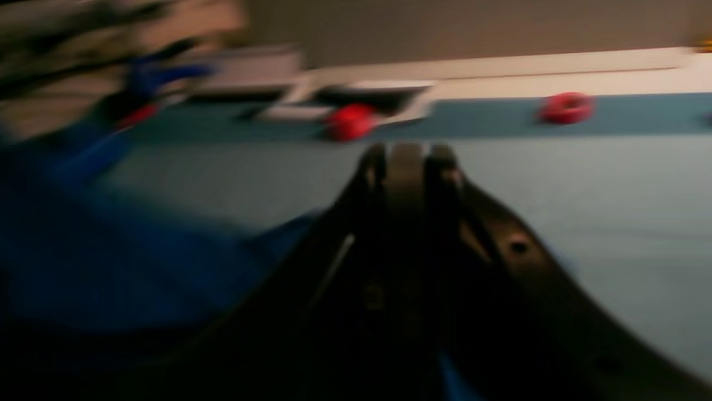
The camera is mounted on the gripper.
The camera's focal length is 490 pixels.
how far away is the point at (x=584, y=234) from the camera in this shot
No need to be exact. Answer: about 38 centimetres
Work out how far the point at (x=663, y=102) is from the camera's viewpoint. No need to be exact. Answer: about 48 centimetres
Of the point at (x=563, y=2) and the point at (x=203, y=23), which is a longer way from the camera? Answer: the point at (x=203, y=23)
